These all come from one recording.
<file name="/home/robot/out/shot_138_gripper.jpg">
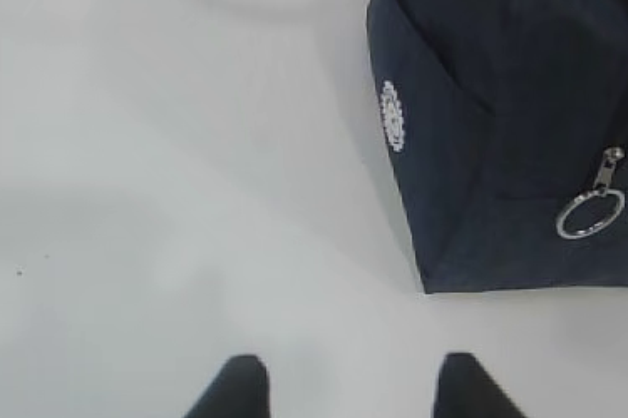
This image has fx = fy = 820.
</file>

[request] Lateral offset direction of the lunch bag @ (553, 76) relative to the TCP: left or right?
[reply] right
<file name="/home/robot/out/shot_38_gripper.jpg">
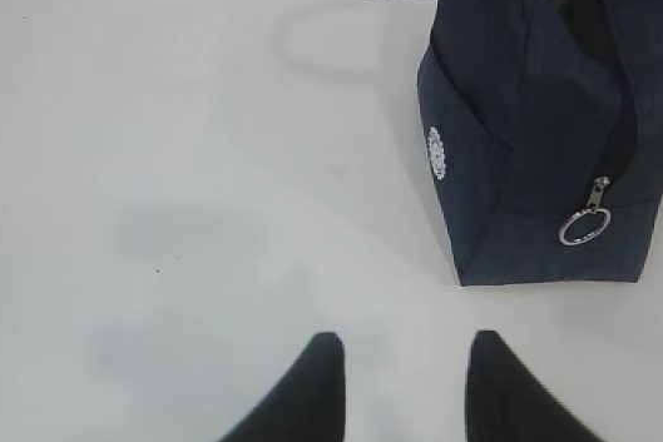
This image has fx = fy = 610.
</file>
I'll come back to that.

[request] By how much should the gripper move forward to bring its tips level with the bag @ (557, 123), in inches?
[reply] 8.2
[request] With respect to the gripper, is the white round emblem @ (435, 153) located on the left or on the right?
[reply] right
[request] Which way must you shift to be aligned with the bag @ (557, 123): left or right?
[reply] right
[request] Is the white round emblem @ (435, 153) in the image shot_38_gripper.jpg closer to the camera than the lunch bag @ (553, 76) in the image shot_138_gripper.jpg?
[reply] Nope
